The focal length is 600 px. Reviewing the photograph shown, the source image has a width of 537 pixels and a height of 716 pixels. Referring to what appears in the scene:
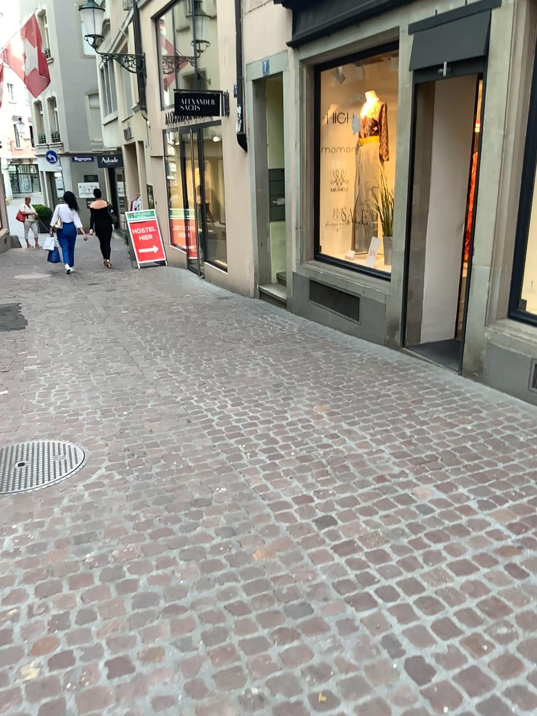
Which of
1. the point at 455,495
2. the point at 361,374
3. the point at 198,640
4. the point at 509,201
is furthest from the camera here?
the point at 361,374

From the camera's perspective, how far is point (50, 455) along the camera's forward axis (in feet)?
11.5

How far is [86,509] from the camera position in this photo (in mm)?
2861

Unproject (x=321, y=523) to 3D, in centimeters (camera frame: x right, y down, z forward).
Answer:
(24, 78, 268)

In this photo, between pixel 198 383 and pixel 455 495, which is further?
pixel 198 383

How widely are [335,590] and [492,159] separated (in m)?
2.99

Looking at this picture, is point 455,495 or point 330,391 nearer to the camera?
point 455,495

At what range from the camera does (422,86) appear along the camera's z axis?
4547mm

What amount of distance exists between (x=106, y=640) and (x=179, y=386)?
2735 millimetres

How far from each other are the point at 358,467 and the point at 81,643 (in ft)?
5.46

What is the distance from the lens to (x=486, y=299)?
166 inches

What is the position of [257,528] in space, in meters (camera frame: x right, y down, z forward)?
(-0.04, 0.80, 2.66)

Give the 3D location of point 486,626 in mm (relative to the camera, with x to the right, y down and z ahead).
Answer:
(737, 929, 2002)

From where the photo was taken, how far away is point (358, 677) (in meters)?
1.82

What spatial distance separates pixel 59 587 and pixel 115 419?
71.7 inches

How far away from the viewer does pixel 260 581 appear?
2.29 m

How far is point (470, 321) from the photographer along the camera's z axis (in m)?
4.33

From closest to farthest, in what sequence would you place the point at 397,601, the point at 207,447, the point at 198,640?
the point at 198,640 < the point at 397,601 < the point at 207,447

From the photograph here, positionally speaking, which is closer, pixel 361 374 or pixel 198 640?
pixel 198 640

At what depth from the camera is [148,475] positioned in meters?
3.21

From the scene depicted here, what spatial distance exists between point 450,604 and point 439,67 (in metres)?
3.65

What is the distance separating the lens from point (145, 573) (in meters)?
2.36

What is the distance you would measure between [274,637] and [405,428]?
6.25ft
